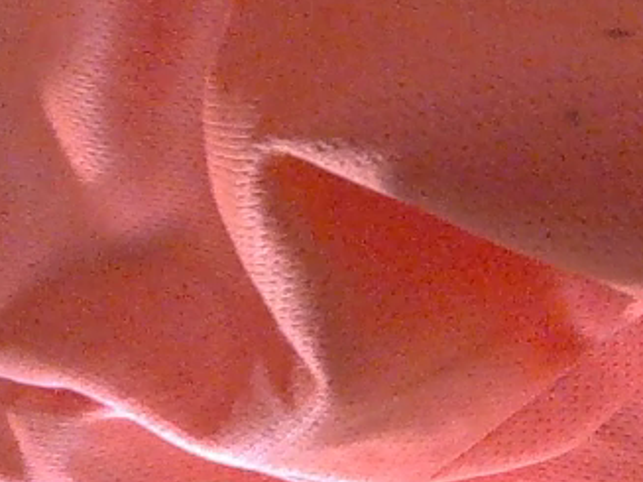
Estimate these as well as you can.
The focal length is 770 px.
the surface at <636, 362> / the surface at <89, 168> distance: 105mm.
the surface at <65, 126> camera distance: 153mm.
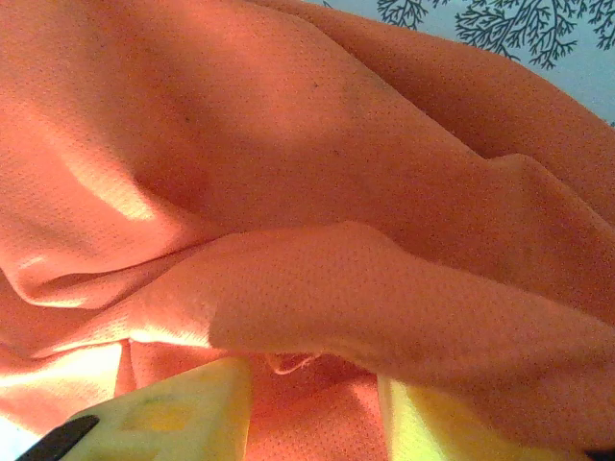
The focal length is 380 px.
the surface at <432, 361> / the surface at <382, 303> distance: 14mm.
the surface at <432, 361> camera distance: 68mm.
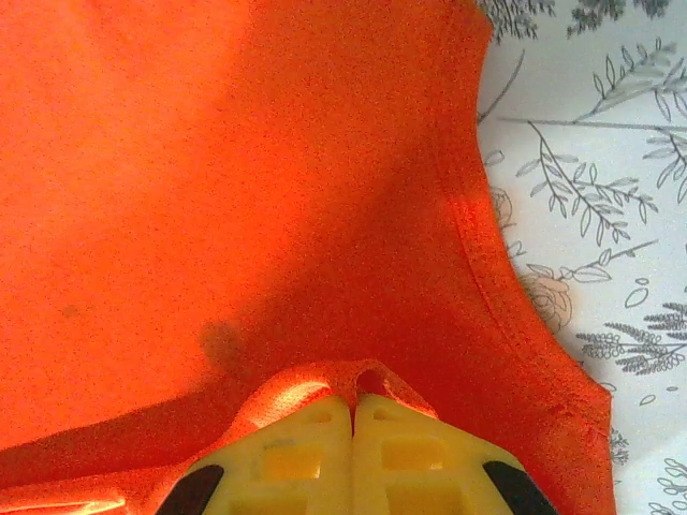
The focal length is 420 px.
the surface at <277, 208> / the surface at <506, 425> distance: 126mm.
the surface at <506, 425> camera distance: 163mm.
